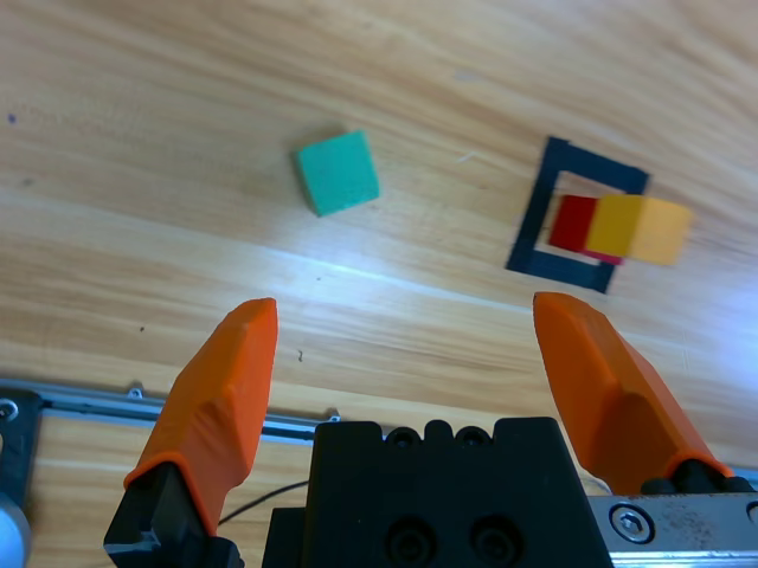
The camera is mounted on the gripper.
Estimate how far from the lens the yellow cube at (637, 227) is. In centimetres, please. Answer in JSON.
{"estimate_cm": 28.4}
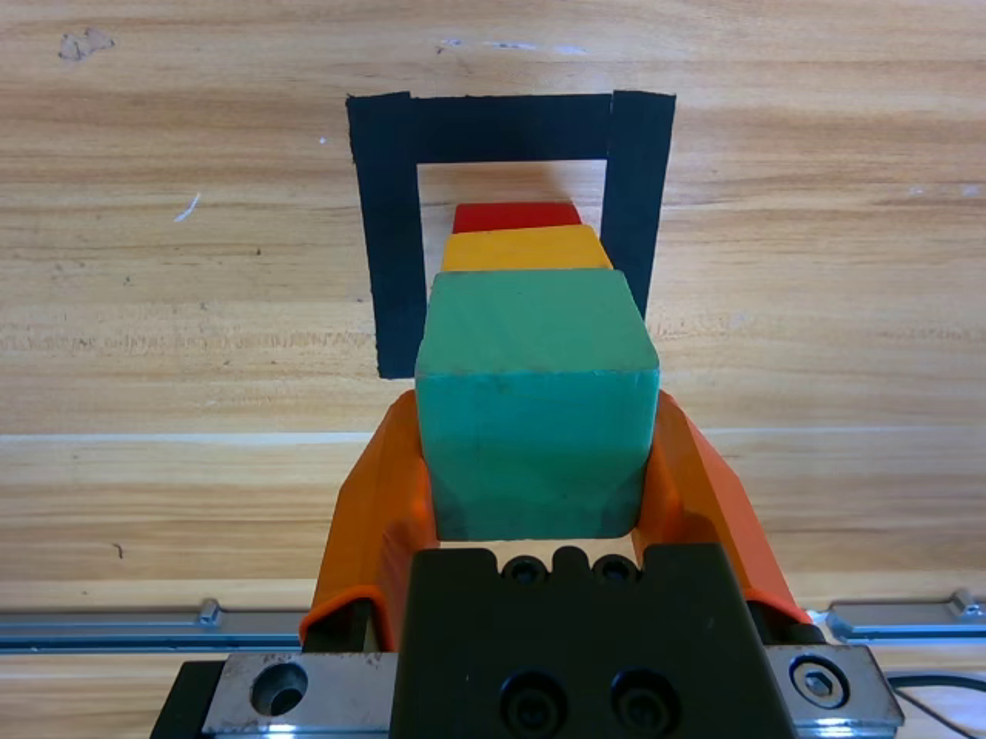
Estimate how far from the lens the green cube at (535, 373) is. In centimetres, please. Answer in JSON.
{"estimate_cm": 9.8}
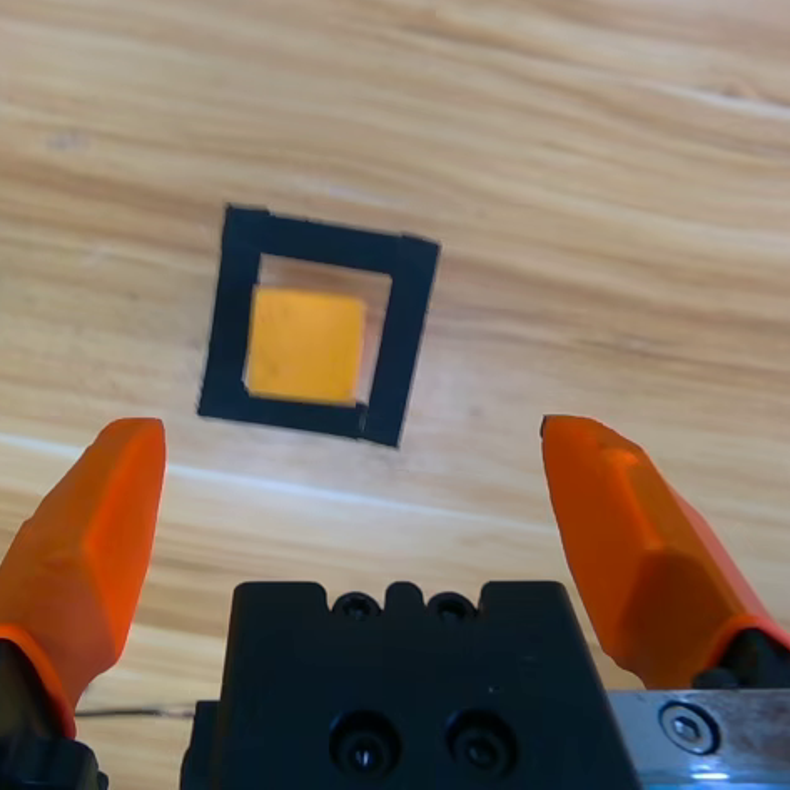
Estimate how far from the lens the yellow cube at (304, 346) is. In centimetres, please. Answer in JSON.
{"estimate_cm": 23.9}
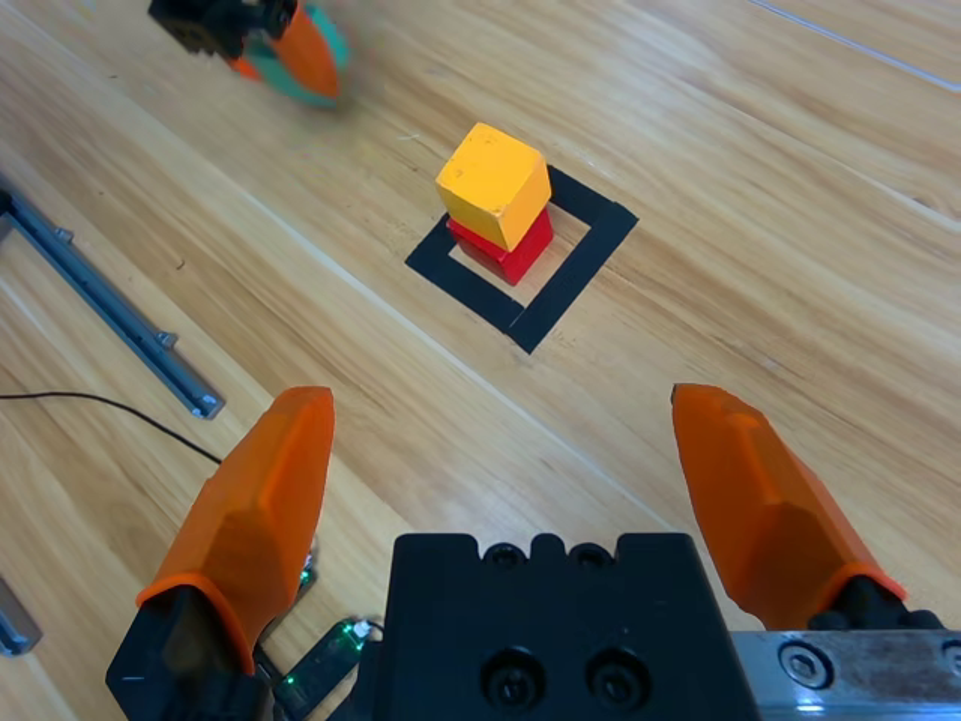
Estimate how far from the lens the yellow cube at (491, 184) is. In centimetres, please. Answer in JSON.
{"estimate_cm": 28.0}
